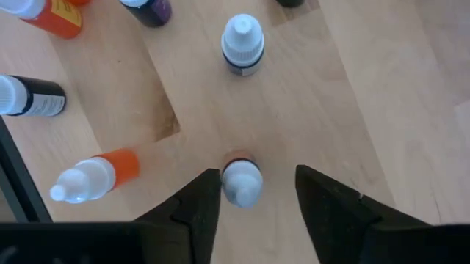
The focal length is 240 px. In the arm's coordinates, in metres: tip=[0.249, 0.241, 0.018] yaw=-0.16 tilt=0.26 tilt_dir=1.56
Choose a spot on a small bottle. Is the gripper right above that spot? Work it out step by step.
Small bottle: at (242, 42)
Going straight down, the gripper lands at: (260, 175)
Gap right in the image ≈ -0.008 m
Gap up in the image ≈ 0.054 m
Image right, in the arm's axes = (cos(yaw), sin(yaw)) = (cos(-0.16), sin(-0.16)) = (0.987, -0.159)
Image up, in the arm's axes = (-sin(yaw), cos(yaw)) = (0.159, 0.987)
Move = gap right * image right + gap up * image up = -0.008 * (0.987, -0.159) + 0.054 * (0.159, 0.987) = (0.001, 0.055) m
Goal = tip + move = (0.249, 0.241) + (0.001, 0.055) = (0.250, 0.296) m
Distance to move = sqrt(0.001^2 + 0.055^2) = 0.055 m
Lined up (within 0.02 m)? 0.055 >= 0.02, so no
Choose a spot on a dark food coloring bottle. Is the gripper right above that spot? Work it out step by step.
Dark food coloring bottle: at (31, 96)
Going straight down, the gripper lands at: (260, 175)
Gap right in the image ≈ -0.107 m
Gap up in the image ≈ 0.036 m
Image right, in the arm's axes = (cos(yaw), sin(yaw)) = (cos(-0.16), sin(-0.16)) = (0.987, -0.159)
Image up, in the arm's axes = (-sin(yaw), cos(yaw)) = (0.159, 0.987)
Move = gap right * image right + gap up * image up = -0.107 * (0.987, -0.159) + 0.036 * (0.159, 0.987) = (-0.100, 0.053) m
Goal = tip + move = (0.249, 0.241) + (-0.100, 0.053) = (0.149, 0.294) m
Distance to move = sqrt((-0.100)^2 + 0.053^2) = 0.113 m
Lined up (within 0.02 m)? 0.113 >= 0.02, so no
